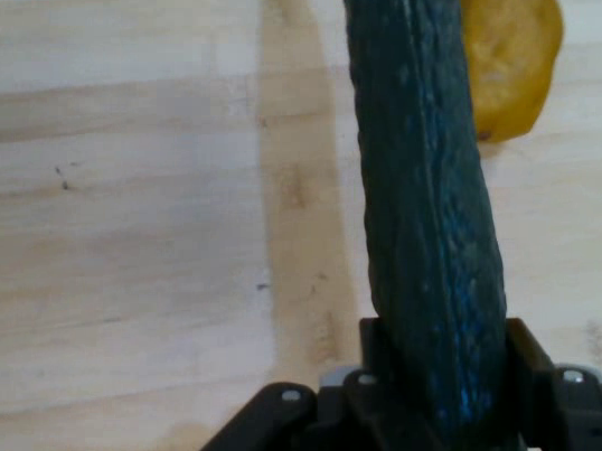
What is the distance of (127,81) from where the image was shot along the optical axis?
32.5cm

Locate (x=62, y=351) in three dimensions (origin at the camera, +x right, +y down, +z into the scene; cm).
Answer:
(-9.9, 5.3, 28.6)

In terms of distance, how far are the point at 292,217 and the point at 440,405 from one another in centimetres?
17.7

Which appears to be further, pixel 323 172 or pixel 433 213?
pixel 323 172

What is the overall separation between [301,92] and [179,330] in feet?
0.42

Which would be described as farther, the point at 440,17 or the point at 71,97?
the point at 71,97

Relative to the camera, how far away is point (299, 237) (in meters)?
0.31

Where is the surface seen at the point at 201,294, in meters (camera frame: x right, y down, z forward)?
(-0.044, 0.031, 0.299)

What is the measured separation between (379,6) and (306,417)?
0.10 m

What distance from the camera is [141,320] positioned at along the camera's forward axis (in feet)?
0.96

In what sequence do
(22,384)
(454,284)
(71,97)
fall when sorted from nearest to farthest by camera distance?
(454,284), (22,384), (71,97)

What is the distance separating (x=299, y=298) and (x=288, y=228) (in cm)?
3.3

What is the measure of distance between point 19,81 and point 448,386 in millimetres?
257

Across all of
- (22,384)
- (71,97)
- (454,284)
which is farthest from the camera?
(71,97)

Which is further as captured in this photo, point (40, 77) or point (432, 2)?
point (40, 77)

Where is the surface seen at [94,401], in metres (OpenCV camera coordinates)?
(-0.085, 0.073, 0.282)

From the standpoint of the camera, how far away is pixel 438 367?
14.7 cm

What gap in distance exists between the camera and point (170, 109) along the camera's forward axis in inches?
12.73

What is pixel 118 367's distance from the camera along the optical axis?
0.29m

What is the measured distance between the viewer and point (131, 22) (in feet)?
1.10

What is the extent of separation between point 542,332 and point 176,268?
16.9 centimetres

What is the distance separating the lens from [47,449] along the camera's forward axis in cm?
27.4

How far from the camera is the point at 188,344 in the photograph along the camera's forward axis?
0.959ft
